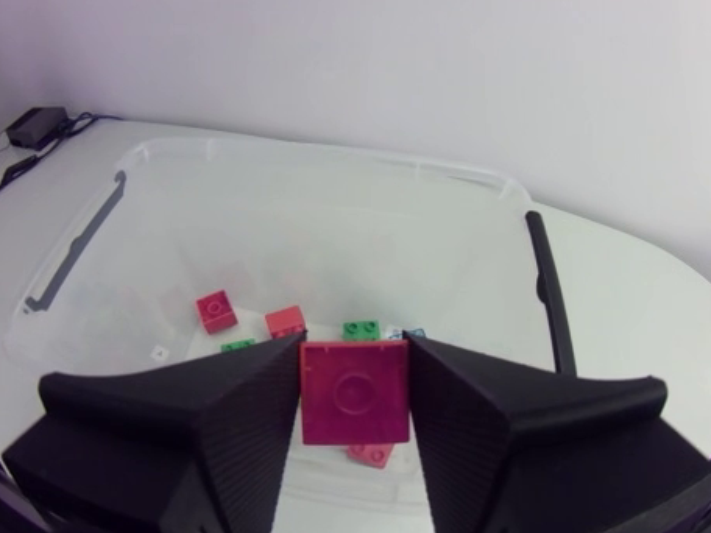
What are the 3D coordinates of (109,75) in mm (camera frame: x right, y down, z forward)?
(-507, -383, 518)

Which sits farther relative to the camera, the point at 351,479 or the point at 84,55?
the point at 84,55

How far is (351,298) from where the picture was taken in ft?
1.008

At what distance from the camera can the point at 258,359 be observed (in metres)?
0.069

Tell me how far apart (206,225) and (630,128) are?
0.506 metres

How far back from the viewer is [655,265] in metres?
0.397

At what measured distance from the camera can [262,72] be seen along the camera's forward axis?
1.489 ft

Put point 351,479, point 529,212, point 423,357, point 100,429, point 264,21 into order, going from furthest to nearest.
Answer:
point 264,21 > point 351,479 > point 529,212 > point 423,357 > point 100,429

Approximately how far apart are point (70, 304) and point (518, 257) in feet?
1.514

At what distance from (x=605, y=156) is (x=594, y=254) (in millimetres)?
138

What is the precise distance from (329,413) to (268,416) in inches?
1.30

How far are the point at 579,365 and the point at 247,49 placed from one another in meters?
0.586

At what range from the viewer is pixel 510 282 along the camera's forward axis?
0.622ft

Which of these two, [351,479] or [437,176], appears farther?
[351,479]

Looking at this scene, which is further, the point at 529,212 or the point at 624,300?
the point at 624,300

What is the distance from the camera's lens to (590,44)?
0.924 feet

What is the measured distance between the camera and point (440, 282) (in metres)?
0.278

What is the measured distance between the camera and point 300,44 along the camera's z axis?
0.405 meters

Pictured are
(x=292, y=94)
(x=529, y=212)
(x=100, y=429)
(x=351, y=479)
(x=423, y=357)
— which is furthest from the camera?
(x=292, y=94)

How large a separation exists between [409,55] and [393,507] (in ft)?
1.560

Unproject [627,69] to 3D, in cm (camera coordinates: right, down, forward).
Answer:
(32.7, -23.1, 28.0)

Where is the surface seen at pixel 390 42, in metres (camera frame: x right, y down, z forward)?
(0.043, -0.274, 0.372)

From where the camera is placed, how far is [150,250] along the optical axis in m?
0.256
